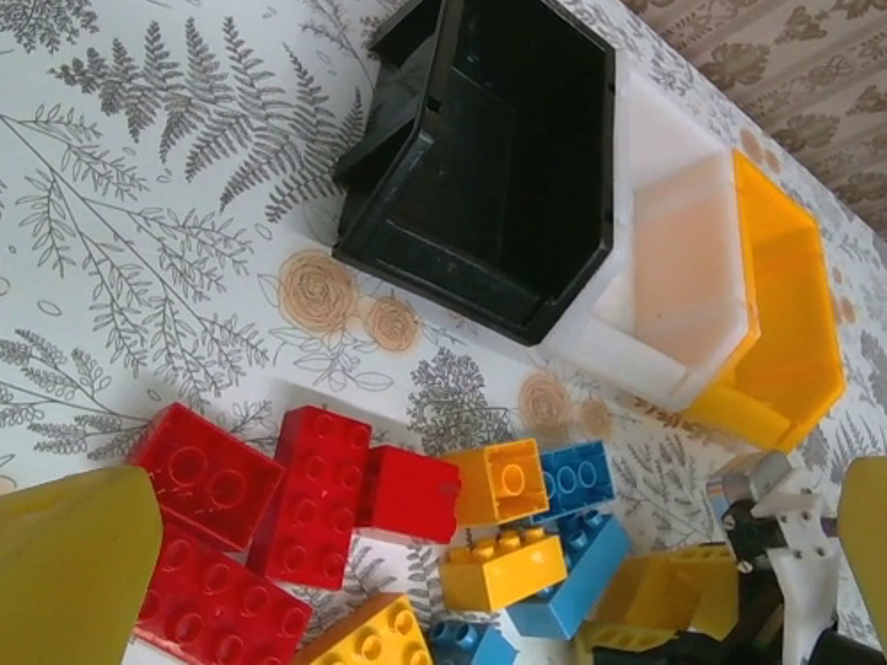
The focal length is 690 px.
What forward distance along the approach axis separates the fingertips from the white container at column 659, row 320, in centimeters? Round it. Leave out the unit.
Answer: 31
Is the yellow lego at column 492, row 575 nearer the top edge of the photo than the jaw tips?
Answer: no
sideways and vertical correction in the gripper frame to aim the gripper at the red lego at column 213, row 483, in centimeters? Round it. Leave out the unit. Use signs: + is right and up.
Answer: [-10, -11]
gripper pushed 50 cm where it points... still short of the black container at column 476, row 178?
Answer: no
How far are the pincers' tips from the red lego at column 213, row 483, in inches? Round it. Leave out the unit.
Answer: 7
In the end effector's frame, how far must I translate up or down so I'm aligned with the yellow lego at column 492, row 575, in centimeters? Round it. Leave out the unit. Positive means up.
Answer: -18
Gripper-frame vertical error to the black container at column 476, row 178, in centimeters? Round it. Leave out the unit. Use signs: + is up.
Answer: -7
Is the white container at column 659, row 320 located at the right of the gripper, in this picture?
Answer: yes
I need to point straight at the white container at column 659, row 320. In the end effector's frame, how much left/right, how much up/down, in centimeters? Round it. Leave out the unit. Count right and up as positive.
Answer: [11, -17]
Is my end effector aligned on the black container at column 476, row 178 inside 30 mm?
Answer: no
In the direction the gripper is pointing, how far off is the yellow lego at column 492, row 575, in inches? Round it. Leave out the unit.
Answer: 5
